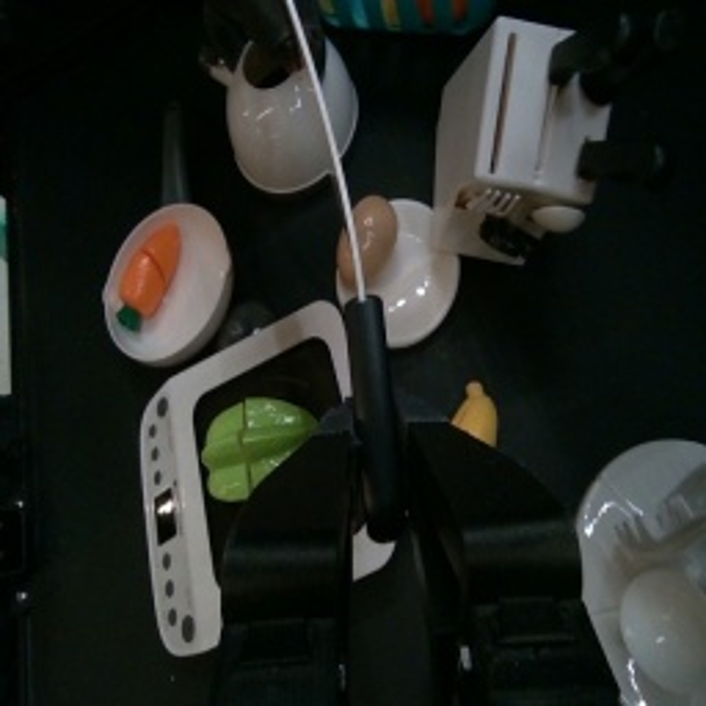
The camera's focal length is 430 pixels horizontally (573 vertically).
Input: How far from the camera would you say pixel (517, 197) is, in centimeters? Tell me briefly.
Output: The depth at pixel (517, 197) is 23.7 cm.
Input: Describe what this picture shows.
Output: A black gripper holds a thin white rod with a black handle above a dark surface scattered with toy kitchen items, including a carrot in a pan, an egg by a white plate, a green star-shaped fruit and a white toaster.
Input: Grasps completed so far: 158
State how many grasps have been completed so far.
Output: So far, 158 grasps have been completed.
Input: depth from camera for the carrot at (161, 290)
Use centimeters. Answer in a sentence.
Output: The range from the camera to the carrot at (161, 290) is 38.3 cm.
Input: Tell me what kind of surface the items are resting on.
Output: They are resting on a plain black surface.
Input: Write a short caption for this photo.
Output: A gripper reaches over a toy kitchen set with pretend food.
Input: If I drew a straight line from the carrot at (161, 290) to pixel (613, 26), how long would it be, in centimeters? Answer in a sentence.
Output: The vector from the carrot at (161, 290) to pixel (613, 26) has a length of 35.0 cm.
